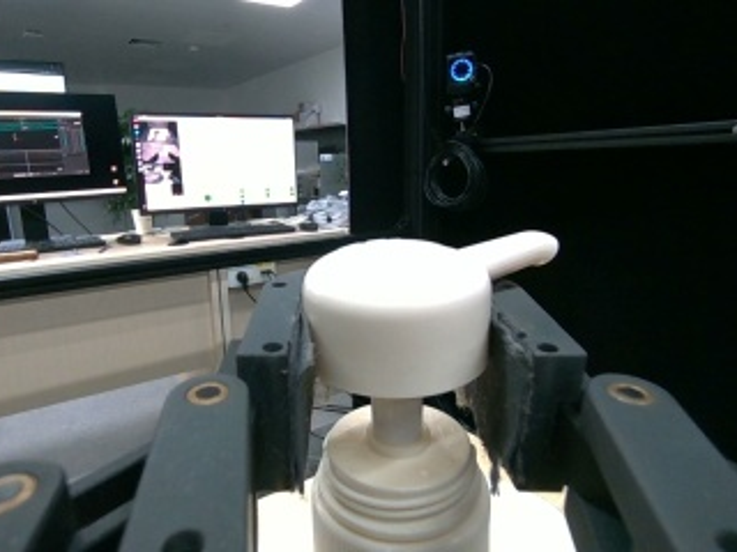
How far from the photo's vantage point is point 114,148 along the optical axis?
1.764 m

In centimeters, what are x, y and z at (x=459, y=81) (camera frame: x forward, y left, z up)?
(125.0, -22.4, 48.3)

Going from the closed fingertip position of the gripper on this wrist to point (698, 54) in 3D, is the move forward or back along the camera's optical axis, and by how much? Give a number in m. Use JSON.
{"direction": "forward", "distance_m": 0.821}

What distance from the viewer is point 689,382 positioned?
103.9cm

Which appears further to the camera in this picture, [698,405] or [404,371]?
[698,405]

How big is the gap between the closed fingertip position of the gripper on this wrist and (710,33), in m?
1.103

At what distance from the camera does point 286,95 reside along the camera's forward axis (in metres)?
6.435

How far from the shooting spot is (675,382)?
105.9cm

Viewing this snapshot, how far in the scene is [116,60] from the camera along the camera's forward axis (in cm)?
545.6

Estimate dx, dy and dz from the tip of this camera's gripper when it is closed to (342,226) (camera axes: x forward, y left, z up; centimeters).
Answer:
(177.4, 10.7, 19.4)

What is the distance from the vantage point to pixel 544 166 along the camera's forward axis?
3.952ft

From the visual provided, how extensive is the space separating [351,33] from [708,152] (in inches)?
34.47

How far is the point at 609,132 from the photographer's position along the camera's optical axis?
104.8 centimetres

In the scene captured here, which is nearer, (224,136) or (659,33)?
(659,33)

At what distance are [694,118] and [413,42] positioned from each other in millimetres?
690

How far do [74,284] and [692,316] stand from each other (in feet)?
4.039

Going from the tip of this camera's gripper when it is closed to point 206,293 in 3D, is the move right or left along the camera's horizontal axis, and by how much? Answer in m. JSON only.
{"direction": "left", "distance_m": 0.549}

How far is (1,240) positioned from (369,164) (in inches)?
53.69

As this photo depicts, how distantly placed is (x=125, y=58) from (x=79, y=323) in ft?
16.714

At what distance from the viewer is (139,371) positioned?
5.182ft

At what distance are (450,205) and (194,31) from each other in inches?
196.78

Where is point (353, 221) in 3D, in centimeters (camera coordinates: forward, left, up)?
(142.7, 4.5, 15.4)

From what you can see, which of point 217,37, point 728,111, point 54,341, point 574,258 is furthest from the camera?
point 217,37

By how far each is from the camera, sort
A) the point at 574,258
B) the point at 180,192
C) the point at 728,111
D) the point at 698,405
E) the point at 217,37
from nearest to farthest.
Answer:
the point at 728,111, the point at 698,405, the point at 574,258, the point at 180,192, the point at 217,37

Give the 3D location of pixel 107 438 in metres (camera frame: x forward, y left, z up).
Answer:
(1.861, 1.001, -0.621)

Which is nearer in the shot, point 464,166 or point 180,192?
point 464,166

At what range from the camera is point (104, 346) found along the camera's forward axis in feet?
4.946
